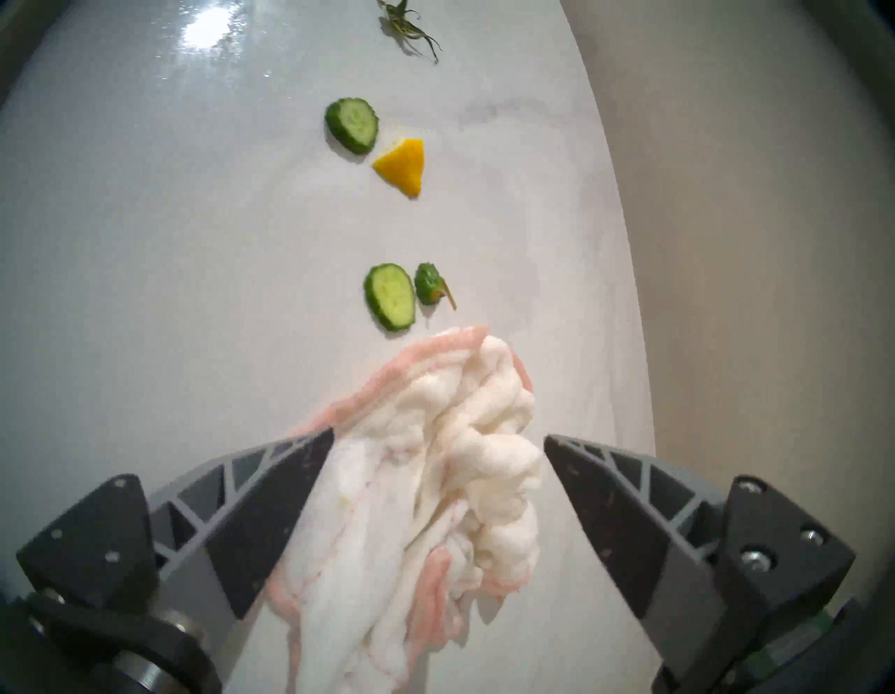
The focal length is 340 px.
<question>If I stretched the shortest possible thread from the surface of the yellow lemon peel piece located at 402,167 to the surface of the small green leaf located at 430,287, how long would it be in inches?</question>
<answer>1.4</answer>
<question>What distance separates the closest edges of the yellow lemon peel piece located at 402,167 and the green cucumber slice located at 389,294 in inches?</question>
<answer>1.7</answer>
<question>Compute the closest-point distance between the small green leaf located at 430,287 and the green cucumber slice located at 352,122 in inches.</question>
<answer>2.2</answer>
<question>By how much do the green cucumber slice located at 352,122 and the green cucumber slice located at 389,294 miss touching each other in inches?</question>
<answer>2.0</answer>
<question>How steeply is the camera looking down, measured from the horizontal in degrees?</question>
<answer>39</answer>
